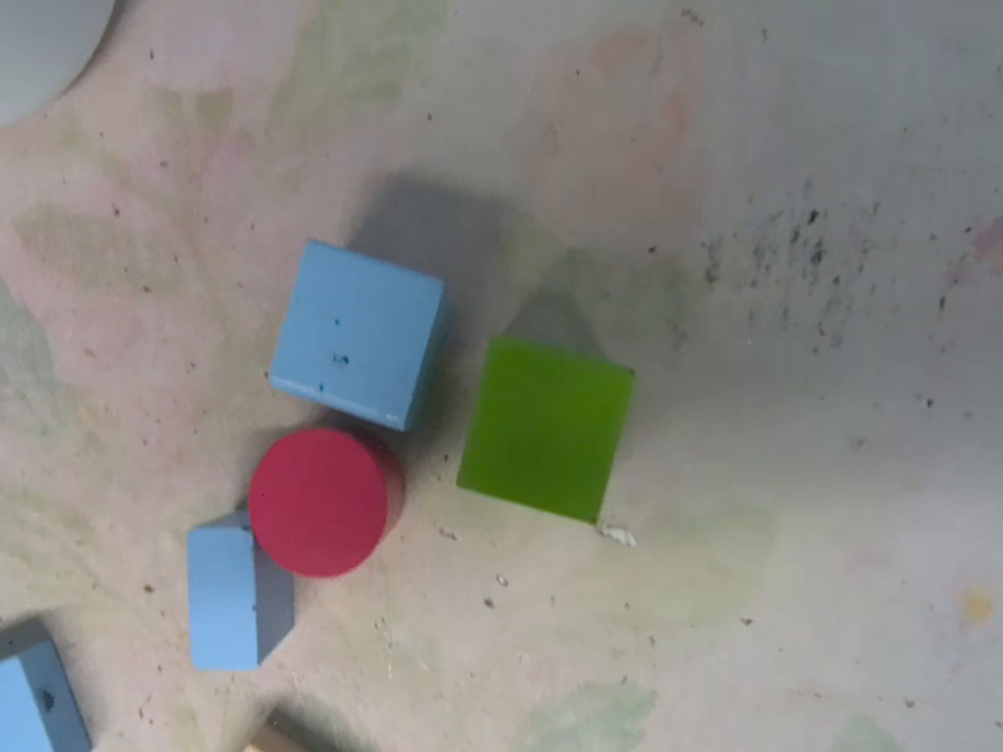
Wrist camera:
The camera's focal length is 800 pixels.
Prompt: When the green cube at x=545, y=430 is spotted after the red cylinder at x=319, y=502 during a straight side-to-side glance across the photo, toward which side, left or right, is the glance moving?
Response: Right.

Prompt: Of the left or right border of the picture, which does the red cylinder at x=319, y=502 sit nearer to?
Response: Left.

